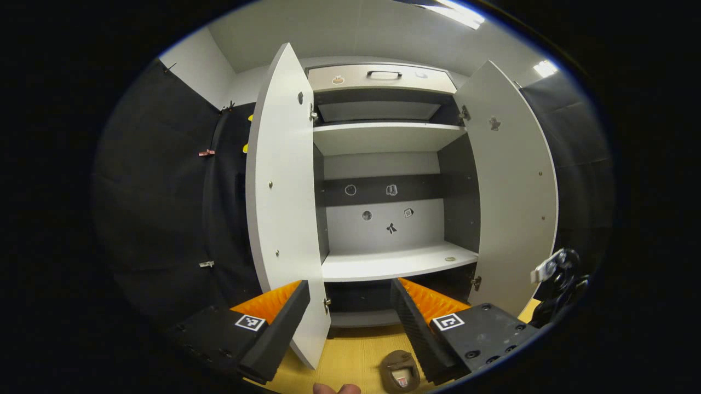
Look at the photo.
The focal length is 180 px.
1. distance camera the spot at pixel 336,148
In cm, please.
61.6cm.
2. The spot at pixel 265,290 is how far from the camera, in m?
0.167m.
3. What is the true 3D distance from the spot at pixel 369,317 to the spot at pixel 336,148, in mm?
675mm.
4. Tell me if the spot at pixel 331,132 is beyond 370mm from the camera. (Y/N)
Y.
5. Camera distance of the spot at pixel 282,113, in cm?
24.9cm.
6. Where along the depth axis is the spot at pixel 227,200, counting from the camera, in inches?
33.1in.
